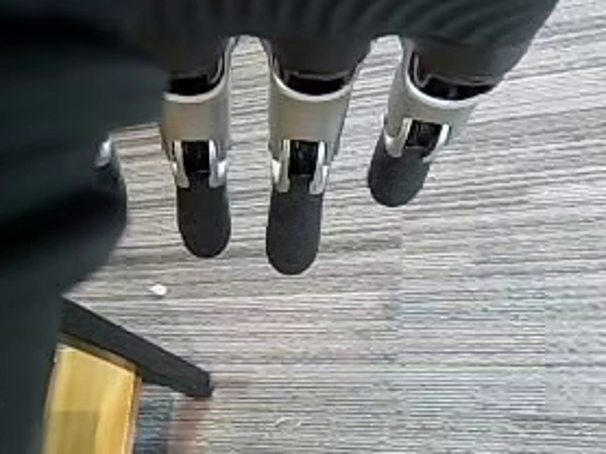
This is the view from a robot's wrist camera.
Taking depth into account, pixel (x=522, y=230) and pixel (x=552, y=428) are 6.8 inches apart.
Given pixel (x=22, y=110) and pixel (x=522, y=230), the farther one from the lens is pixel (x=522, y=230).
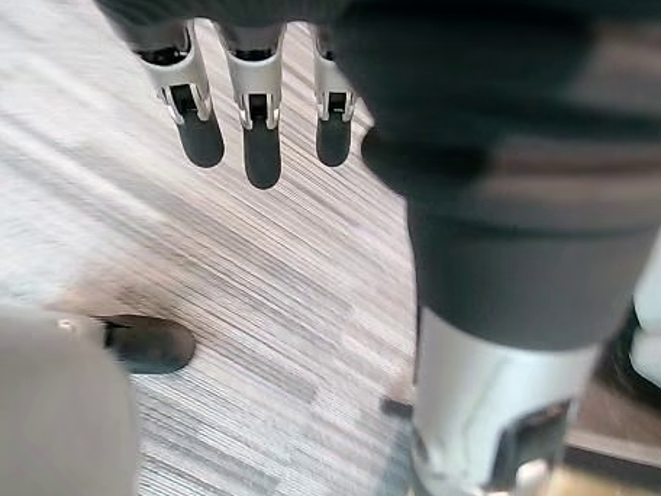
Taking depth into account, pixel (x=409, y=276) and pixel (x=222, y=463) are 14.9 inches apart.
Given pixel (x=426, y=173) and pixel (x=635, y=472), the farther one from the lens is pixel (x=635, y=472).
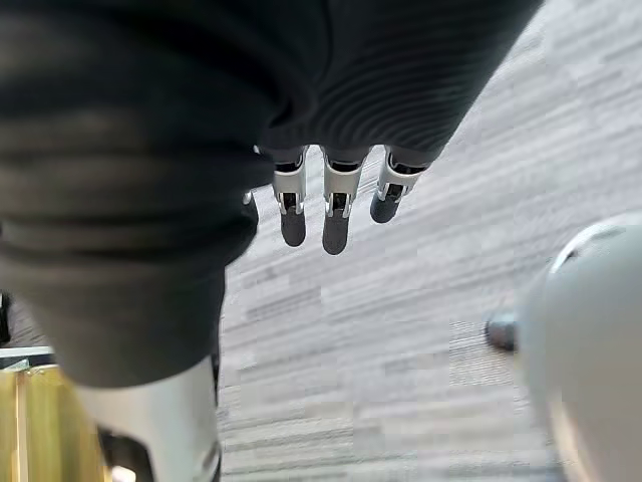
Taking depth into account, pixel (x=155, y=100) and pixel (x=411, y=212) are 23.2 inches apart.
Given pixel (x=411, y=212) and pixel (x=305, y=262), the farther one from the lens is pixel (x=305, y=262).
